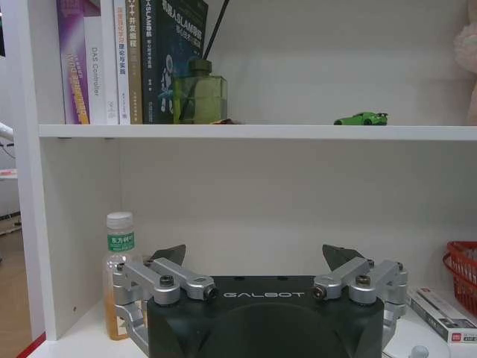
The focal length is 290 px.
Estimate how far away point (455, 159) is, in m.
0.614
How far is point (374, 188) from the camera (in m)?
0.635
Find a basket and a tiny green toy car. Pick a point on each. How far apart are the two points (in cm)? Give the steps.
Basket: at (459, 260), depth ≈ 56.8 cm
Tiny green toy car: at (367, 118), depth ≈ 44.6 cm
Difference in the image plane ≈ 34.3 cm
Depth difference = 56.8 - 44.6 = 12.2 cm
Total distance = √(difference in the image plane² + depth difference²) = √(34.3² + 12.2²) = 36.4 cm
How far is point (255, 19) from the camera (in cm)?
60.7
